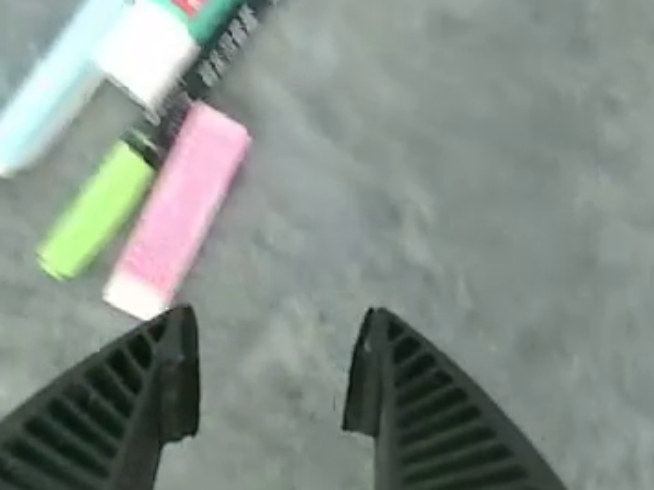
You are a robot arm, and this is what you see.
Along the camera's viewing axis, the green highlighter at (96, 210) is 22.2 centimeters out.
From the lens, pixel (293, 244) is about 24.2 centimeters away.
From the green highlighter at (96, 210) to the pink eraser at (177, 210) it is 2.2 centimeters.
